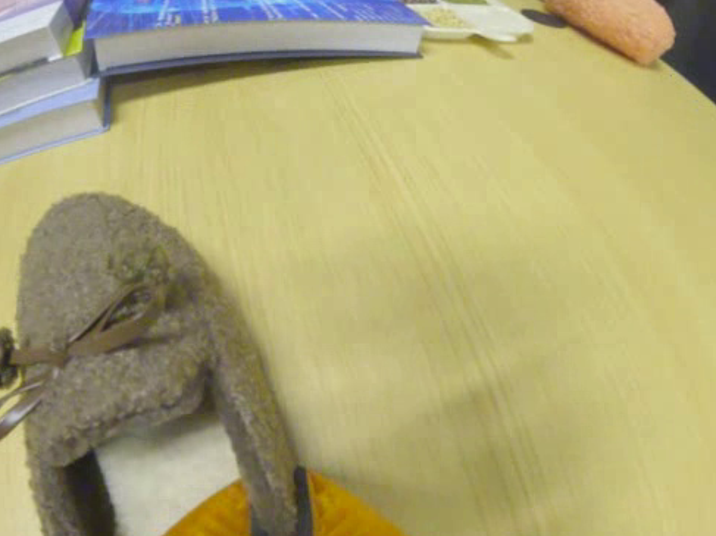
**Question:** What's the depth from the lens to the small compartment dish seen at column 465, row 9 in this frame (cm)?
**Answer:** about 45.6 cm

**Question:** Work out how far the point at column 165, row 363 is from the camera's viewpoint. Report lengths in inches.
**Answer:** about 5.3 in

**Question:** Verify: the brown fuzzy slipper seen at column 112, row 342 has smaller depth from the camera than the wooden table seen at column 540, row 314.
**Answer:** yes

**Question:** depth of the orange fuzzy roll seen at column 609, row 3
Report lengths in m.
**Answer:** about 0.415 m

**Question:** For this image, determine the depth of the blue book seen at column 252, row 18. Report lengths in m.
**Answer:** about 0.309 m

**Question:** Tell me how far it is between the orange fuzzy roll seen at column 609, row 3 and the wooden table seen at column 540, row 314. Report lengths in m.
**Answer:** about 0.464 m

